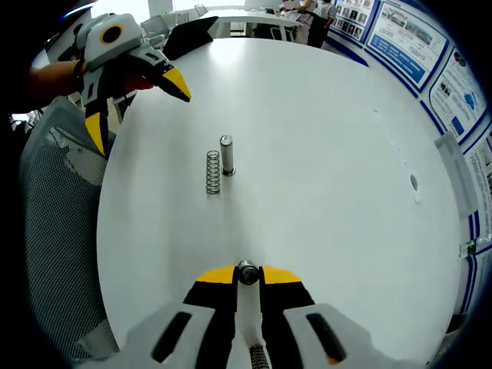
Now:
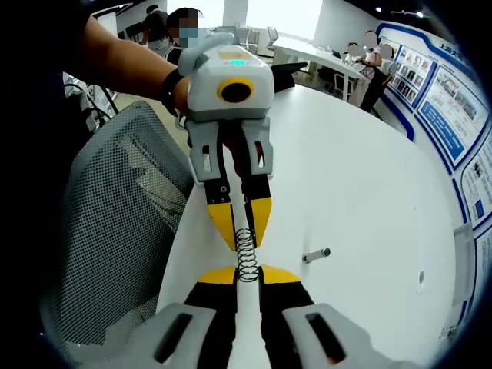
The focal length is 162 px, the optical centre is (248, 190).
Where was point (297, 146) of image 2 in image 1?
[208, 79]
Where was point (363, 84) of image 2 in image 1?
[302, 31]
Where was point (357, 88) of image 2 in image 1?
[297, 35]
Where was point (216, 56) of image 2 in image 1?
moved
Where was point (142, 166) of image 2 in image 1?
[66, 145]
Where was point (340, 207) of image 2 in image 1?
[266, 112]
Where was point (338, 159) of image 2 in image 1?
[258, 77]
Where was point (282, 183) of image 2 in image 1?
[190, 110]
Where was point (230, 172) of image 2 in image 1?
[141, 122]
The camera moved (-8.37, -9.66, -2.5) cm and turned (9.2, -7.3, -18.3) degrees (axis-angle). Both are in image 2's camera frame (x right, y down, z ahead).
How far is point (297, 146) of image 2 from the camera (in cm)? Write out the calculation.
In image 1: (208, 79)
Lens distortion: too large to triangulate
Depth by eye ~ 33.6 cm
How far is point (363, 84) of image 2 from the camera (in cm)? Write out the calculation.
In image 1: (302, 31)
Lens distortion: too large to triangulate
Depth by eye ~ 146.2 cm
